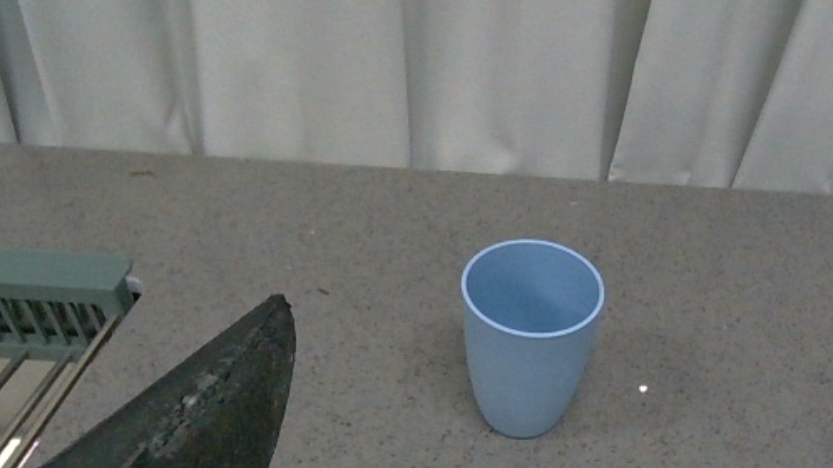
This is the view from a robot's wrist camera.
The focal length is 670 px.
1. Give me a length estimate for the blue cup @ [531, 336]. Use mm.
It measures roughly 118 millimetres.
2. I need to know which is nearer the camera, the blue cup @ [531, 336] or the green-framed rack @ [40, 321].
Should be the blue cup.
3. How wide is the blue cup @ [531, 336], so I know how far to open the claw (mm)?
About 70 millimetres, judging by the image.
4. Roughly how far is the blue cup @ [531, 336] from the green-framed rack @ [40, 321] in the actual scene (mm)?
roughly 376 millimetres
